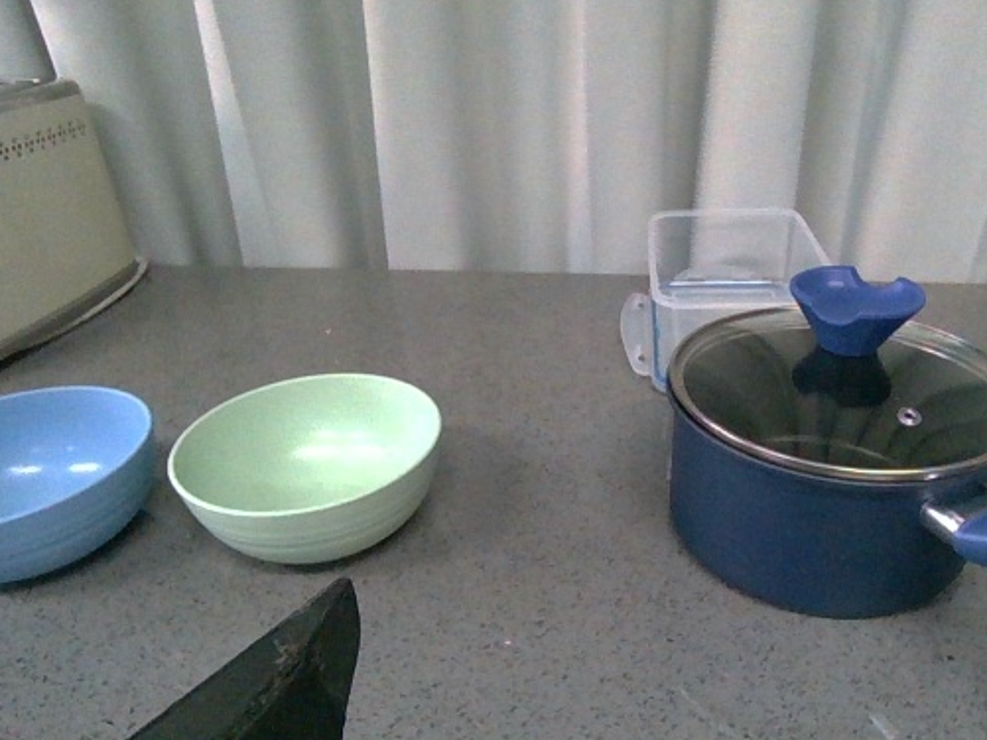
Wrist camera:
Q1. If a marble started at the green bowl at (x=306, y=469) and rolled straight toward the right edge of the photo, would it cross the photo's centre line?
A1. yes

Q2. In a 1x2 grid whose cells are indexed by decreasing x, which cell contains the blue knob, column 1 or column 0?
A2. column 0

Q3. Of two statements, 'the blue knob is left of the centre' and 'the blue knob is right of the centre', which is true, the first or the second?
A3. the second

